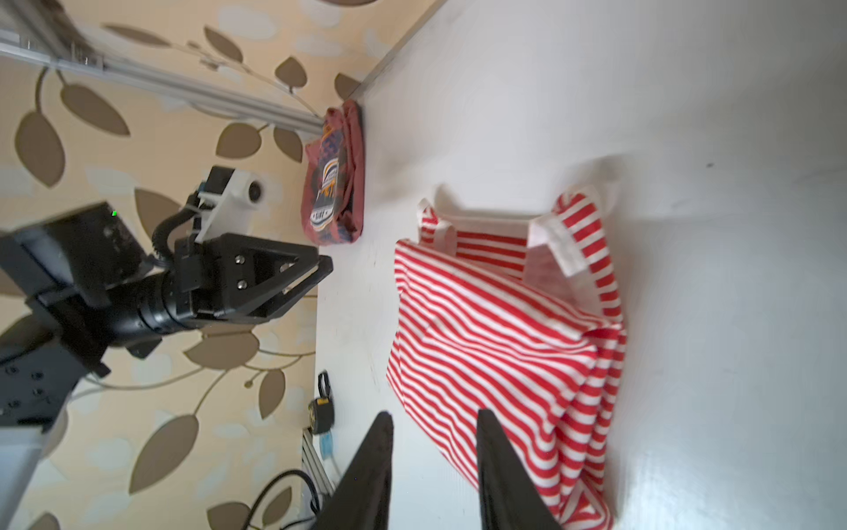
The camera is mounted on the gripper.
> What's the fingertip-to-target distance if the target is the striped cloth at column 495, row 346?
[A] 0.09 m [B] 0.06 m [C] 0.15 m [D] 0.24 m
A
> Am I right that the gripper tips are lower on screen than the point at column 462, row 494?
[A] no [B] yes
A
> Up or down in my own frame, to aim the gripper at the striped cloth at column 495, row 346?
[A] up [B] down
B
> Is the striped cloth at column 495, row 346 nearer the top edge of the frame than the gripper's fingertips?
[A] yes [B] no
A
